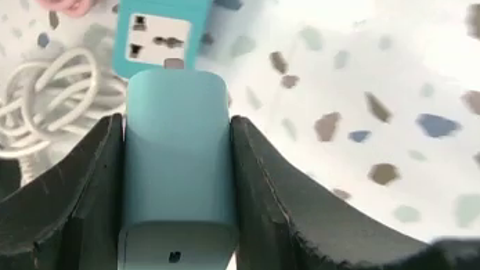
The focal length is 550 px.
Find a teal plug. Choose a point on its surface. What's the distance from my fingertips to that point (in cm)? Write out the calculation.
Where the fingertips would meet: pixel (178, 126), depth ≈ 14.9 cm
Teal plug: pixel (177, 240), depth ≈ 11.9 cm
Forward = object depth − fingertip depth = 11.9 − 14.9 = -3.0 cm
Right of the fingertips ≈ 0.0 cm
Down from the fingertips ≈ 2.1 cm
Straight-line distance = √(forward² + right² + down²) = √((-3.0)² + 0.0² + 2.1²) = 3.7 cm
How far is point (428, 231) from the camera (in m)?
0.291
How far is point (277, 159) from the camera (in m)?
0.108
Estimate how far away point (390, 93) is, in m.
0.286
